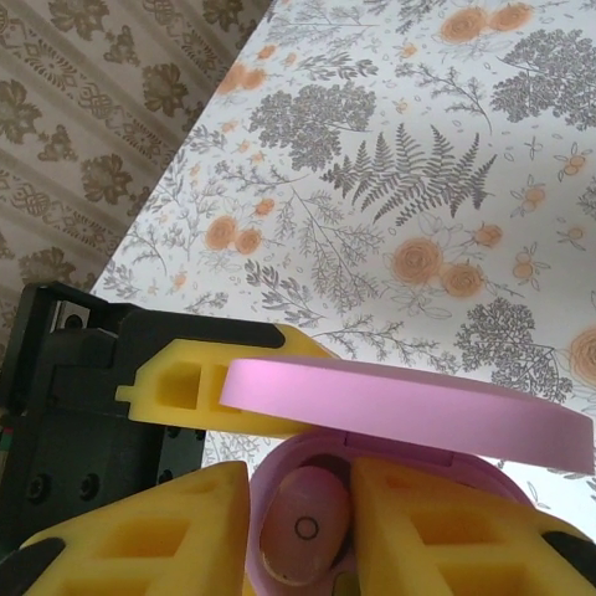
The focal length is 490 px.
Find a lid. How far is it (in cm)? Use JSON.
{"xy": [404, 405], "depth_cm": 6.3}
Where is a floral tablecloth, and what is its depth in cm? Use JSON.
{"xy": [453, 160], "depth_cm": 40.3}
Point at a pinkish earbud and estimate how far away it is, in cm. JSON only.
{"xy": [312, 527], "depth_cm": 8.1}
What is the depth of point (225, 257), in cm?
49.6
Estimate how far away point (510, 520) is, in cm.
6.6
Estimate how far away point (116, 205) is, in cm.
65.1
